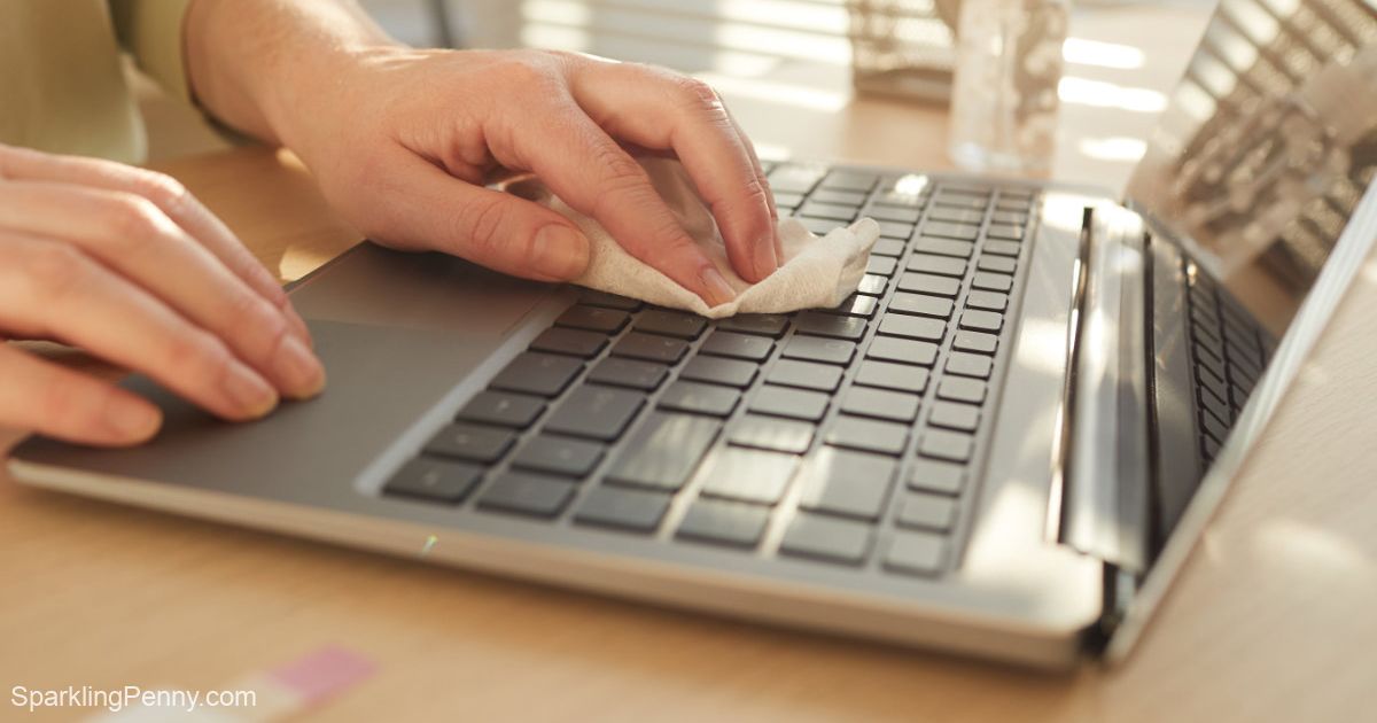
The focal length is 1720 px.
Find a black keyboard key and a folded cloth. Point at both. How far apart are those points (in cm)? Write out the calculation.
Black keyboard key: pixel (663, 450), depth ≈ 37.0 cm
Folded cloth: pixel (771, 295), depth ≈ 45.2 cm
Offset in the image plane ≈ 4.5 cm
Depth offset = 45.2 − 37.0 = 8.2 cm
Distance = √(offset in the image plane² + depth offset²) = √(4.5² + 8.2²) = 9.4 cm
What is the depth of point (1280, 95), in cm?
49.9
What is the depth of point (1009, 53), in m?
0.645
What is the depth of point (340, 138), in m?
0.518
